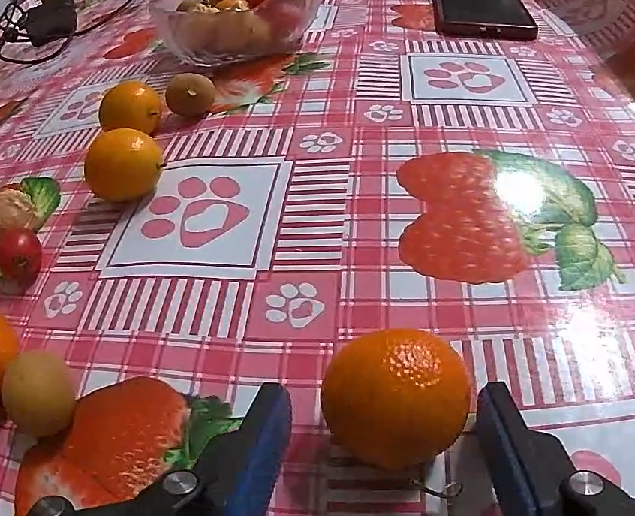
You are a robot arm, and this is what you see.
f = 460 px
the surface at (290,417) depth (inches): 4
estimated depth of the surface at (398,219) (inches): 7
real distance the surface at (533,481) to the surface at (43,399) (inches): 5
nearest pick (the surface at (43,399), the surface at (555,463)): surface at (555,463)
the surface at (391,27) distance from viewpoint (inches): 12
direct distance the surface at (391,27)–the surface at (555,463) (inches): 13
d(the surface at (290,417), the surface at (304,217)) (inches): 3
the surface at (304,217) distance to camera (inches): 7
